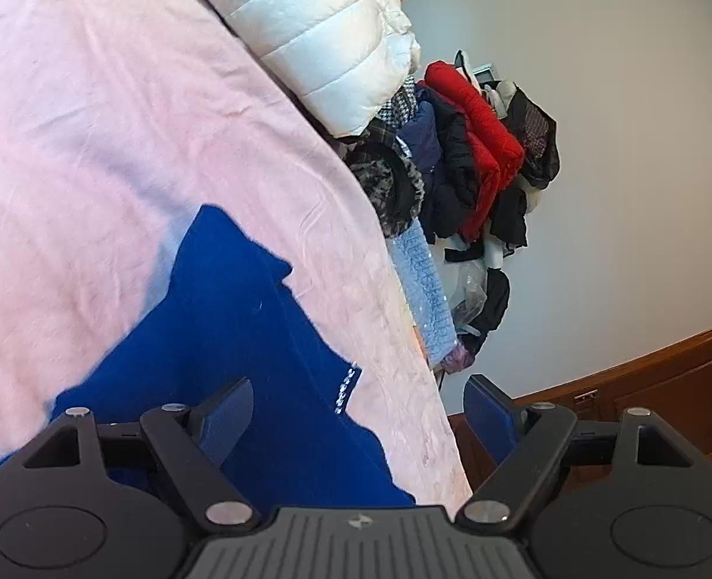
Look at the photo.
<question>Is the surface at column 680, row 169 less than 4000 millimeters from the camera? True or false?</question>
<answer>true</answer>
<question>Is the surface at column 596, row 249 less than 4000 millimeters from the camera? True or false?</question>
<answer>true</answer>
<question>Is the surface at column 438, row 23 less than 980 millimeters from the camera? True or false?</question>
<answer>false</answer>
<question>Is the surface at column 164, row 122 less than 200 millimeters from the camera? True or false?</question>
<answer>false</answer>
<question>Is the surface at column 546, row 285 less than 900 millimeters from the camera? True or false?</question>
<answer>false</answer>
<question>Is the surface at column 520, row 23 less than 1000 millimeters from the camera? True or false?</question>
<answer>false</answer>
